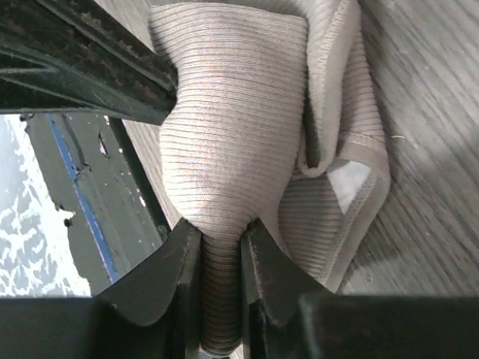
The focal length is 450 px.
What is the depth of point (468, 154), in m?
0.118
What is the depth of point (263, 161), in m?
0.122
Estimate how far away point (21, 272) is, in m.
0.396
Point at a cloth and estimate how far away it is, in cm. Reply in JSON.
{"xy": [272, 149], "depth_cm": 12.3}
